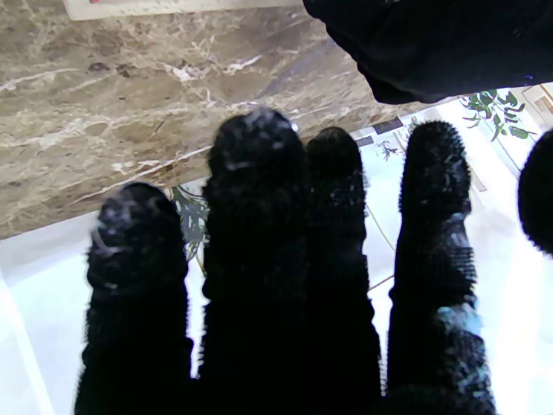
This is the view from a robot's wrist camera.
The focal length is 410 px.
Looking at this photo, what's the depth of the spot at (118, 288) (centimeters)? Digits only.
8.6
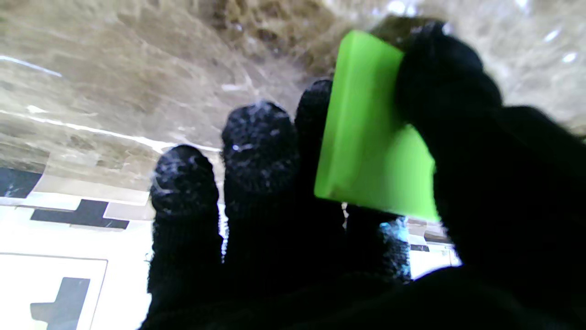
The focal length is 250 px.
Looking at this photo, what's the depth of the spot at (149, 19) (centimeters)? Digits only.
8.5
